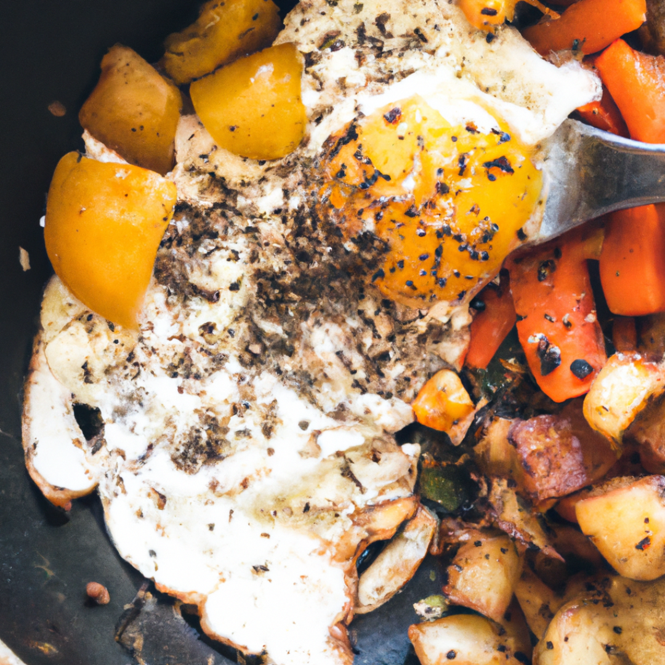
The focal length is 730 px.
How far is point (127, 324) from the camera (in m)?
0.142
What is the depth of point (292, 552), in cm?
14.7
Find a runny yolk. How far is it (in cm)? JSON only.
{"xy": [430, 199], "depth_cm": 13.0}
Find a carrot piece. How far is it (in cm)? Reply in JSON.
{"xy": [558, 316], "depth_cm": 14.2}
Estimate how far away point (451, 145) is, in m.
0.129
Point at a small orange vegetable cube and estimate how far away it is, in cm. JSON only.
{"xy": [106, 232], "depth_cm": 13.7}
